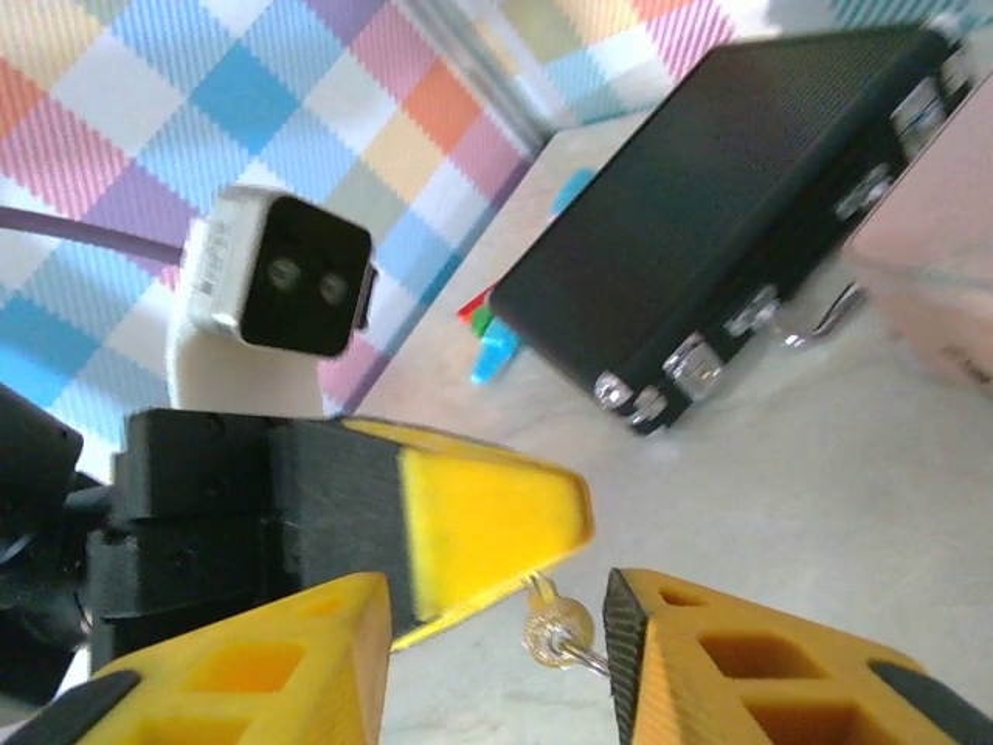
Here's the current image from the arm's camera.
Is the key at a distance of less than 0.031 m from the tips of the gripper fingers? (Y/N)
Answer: N
